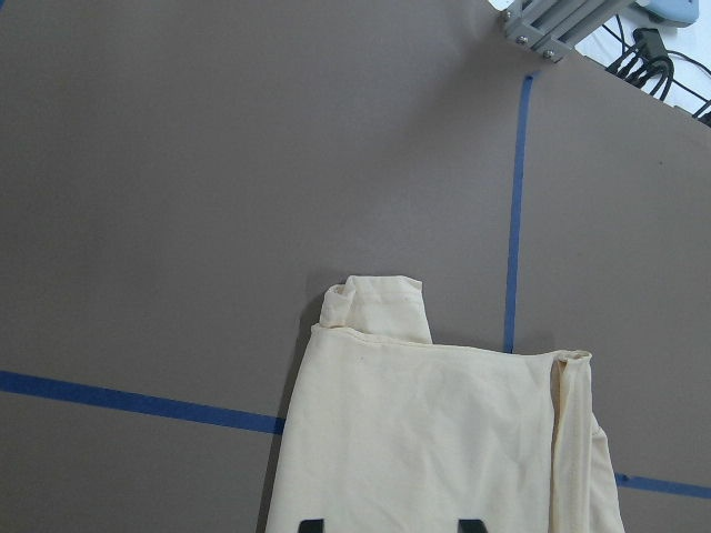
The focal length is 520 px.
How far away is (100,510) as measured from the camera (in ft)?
0.897

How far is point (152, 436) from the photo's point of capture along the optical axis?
0.955ft

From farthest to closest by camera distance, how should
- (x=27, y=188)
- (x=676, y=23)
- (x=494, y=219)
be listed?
1. (x=676, y=23)
2. (x=494, y=219)
3. (x=27, y=188)

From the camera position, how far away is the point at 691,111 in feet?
2.219

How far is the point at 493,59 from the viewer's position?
471mm

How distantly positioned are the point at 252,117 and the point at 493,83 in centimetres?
23.0

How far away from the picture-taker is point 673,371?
0.475 meters

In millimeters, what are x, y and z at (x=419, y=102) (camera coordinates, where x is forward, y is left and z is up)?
(424, -52, 137)

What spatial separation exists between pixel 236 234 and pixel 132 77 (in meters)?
0.120

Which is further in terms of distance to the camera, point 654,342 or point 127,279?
point 654,342

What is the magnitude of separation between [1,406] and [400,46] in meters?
0.375

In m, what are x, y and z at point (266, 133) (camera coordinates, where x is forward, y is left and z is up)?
(0.361, 0.063, 0.095)

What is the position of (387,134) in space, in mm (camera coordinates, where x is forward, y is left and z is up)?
(403, -24, 105)

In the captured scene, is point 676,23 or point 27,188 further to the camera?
point 676,23

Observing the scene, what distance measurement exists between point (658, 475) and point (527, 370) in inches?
6.30

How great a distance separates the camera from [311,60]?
15.35 inches

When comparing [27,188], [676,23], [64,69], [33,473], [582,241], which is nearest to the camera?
[33,473]

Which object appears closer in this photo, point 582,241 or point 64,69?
point 64,69

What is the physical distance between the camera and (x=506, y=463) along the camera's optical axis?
1.235 feet

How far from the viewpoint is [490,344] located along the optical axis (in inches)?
15.75

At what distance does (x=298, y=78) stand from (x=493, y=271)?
213mm

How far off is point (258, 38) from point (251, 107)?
56 millimetres

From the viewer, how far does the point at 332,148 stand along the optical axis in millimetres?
380
